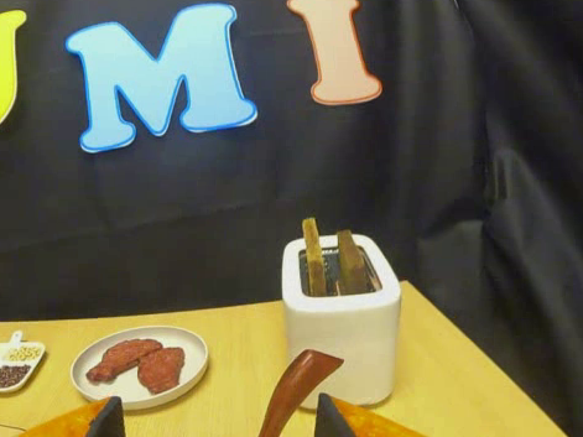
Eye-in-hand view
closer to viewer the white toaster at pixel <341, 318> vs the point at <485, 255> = The white toaster at pixel <341, 318>
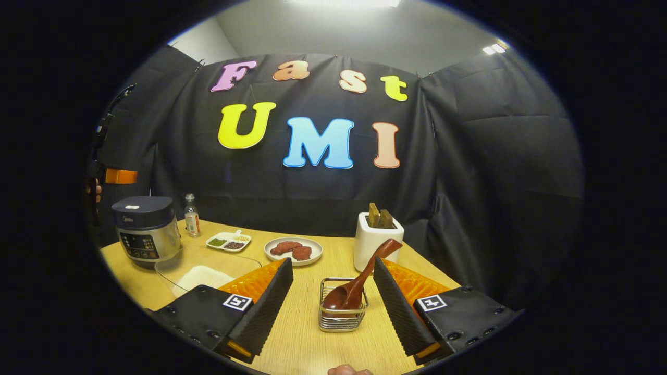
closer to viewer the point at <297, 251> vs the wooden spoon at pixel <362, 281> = The wooden spoon at pixel <362, 281>
